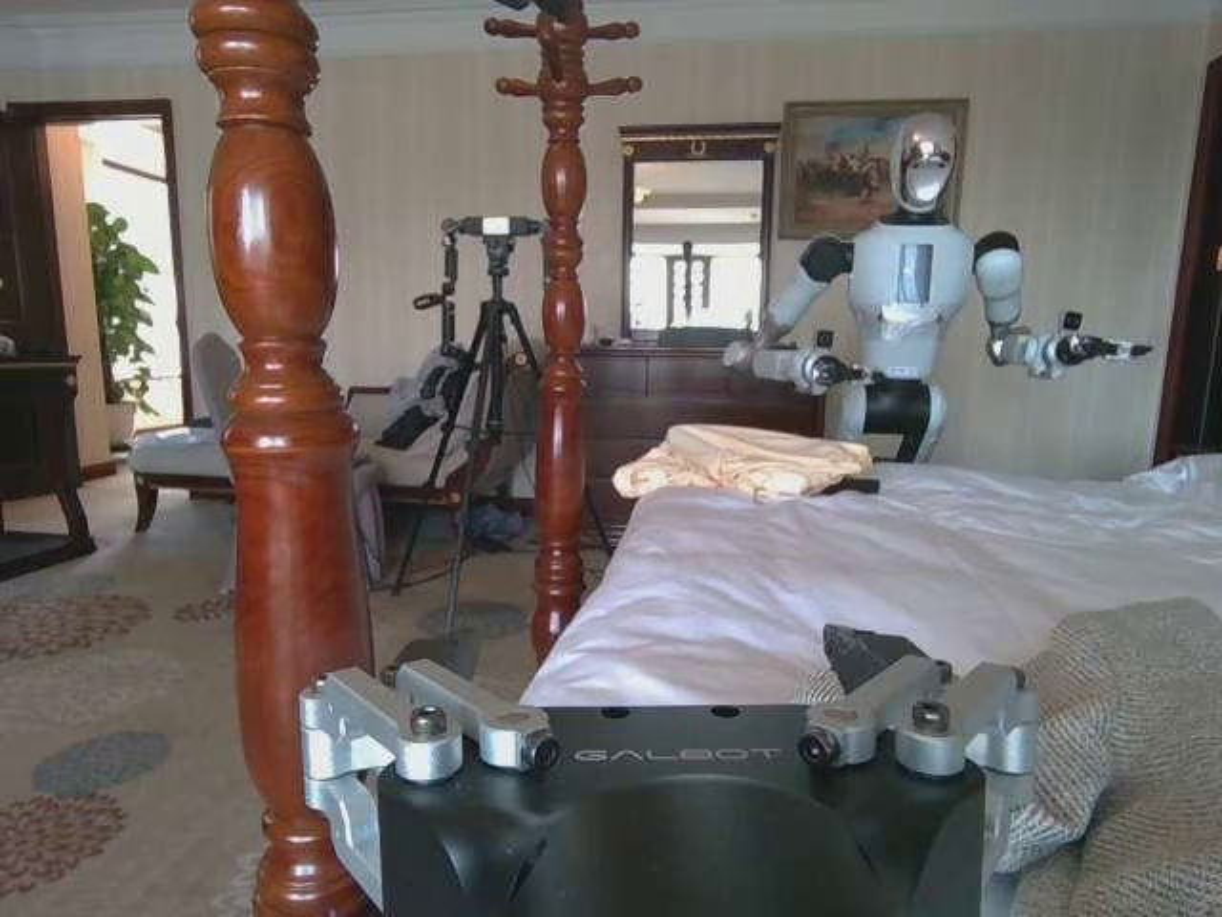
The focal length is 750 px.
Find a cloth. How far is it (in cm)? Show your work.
Location: (760, 463)
Edges: (637, 460), (871, 464)
Apparent span = √((871 - 637)² + (464 - 460)²) = 234 px
Physical span ≈ 47.3 cm
Distance = focal length × physical span / apparent span = 750 × 47.3 / 234 = 151.6 cm
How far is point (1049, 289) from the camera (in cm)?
345.0
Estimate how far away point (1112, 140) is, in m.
3.32
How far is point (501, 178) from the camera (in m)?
3.72
